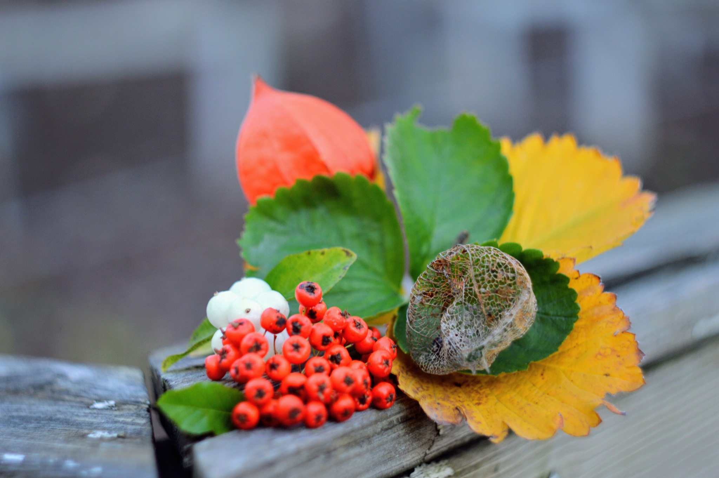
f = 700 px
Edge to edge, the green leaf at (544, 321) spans four centimetres.
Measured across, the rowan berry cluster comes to five centimetres.
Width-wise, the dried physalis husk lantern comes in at four centimetres.
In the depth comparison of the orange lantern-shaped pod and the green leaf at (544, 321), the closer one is the green leaf.
